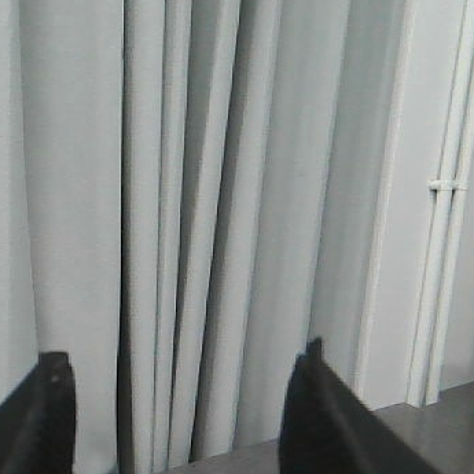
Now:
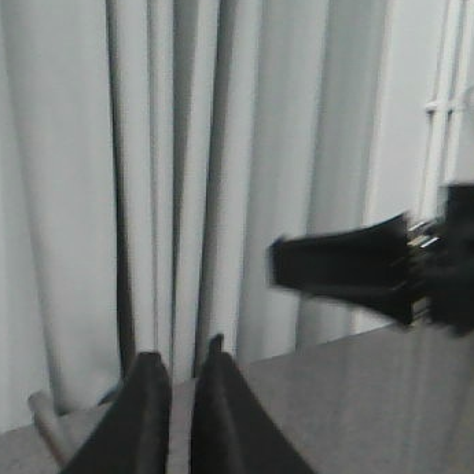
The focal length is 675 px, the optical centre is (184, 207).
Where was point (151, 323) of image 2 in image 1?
[151, 401]
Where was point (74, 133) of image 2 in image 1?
[82, 214]
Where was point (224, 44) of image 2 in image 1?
[230, 129]
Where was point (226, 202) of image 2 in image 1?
[228, 281]
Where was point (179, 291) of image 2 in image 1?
[179, 369]
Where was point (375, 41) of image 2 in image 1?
[378, 125]
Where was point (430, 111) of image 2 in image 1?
[434, 190]
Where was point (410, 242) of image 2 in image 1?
moved
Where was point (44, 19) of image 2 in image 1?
[58, 107]
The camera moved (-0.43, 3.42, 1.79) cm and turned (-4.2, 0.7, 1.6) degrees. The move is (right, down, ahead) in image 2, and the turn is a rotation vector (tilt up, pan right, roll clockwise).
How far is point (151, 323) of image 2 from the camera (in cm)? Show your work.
In image 1: (151, 401)
Lens distortion: small
Without the rotation = (151, 401) rotated by (4.2, -0.7, -1.6) degrees = (148, 349)
Parallax in y = 349 - 323 = 26 px
Pixels from centre = 349 - 207 = 142 px
Depth = (focal length × move down - pixels from centre × move ahead) / parallax = (675 × 3.42 - 142 × 1.79) / 26 = (2308.5 - 254.18) / 26 = 2054.32 / 26 = 79.0 cm
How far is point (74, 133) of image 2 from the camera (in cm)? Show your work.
In image 1: (82, 214)
Lens distortion: small
Without the rotation = (82, 214) rotated by (4.2, -0.7, -1.6) degrees = (73, 167)
Parallax in y = 167 - 133 = 34 px
Pixels from centre = 167 - 207 = -40 px
Depth = (focal length × move down - pixels from centre × move ahead) / parallax = (675 × 3.42 - (-40) × 1.79) / 34 = (2308.5 - (-71.6)) / 34 = 2380.1 / 34 = 70.0 cm
